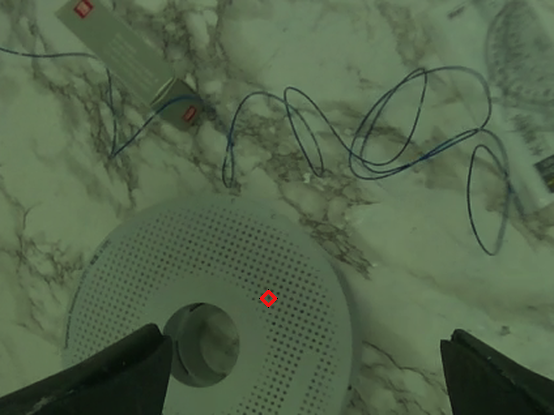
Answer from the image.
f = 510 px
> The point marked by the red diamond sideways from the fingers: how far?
left by 2.9 cm
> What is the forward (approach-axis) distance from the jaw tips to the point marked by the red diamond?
approx. 11.8 cm
